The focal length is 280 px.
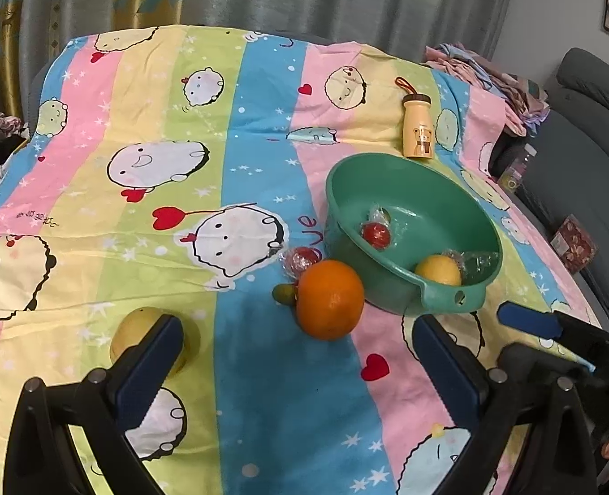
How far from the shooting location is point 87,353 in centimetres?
16.5

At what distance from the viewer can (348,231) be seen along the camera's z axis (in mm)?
215

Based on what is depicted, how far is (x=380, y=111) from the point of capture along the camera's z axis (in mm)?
515

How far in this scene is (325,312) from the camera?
197 mm

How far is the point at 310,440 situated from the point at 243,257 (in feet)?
0.600

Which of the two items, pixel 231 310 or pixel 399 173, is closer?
pixel 231 310

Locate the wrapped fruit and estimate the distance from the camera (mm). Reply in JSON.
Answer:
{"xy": [300, 259], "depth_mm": 253}

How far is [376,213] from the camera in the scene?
32.2cm

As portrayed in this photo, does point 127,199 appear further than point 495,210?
No

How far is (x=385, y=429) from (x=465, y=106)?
729 mm

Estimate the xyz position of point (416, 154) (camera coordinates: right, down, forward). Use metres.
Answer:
(0.229, -0.188, 0.501)

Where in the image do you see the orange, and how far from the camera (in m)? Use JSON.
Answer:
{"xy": [330, 300], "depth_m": 0.197}

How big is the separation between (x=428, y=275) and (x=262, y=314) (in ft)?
0.529

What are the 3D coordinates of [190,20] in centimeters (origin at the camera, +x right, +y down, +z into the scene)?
(-36.2, -71.7, 59.0)

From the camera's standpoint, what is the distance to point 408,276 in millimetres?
194

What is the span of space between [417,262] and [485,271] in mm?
92

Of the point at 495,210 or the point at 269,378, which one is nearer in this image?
the point at 269,378

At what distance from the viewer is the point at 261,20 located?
65.7cm

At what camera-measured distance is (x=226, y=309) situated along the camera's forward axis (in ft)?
0.755

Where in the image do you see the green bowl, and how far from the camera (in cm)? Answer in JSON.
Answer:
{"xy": [412, 197], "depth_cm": 35.1}
